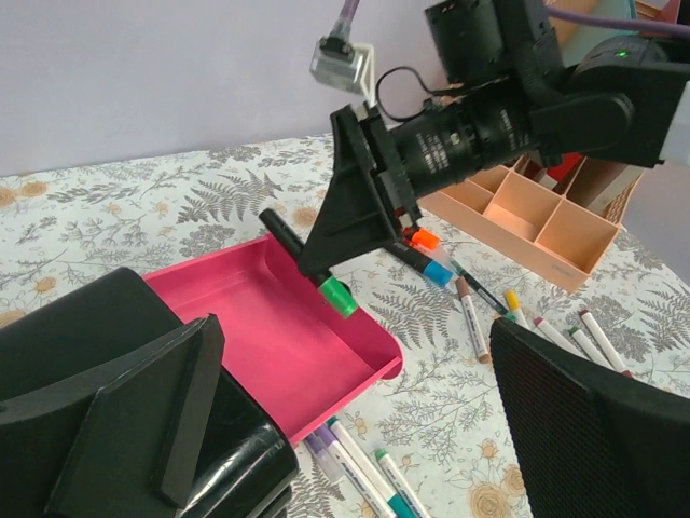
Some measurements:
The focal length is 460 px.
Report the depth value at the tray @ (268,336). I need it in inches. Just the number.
15
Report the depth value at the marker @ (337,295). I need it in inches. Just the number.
15
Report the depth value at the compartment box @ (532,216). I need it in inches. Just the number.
26
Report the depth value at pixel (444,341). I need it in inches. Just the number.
22
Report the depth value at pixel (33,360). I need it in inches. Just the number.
11
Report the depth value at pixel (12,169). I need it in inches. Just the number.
24
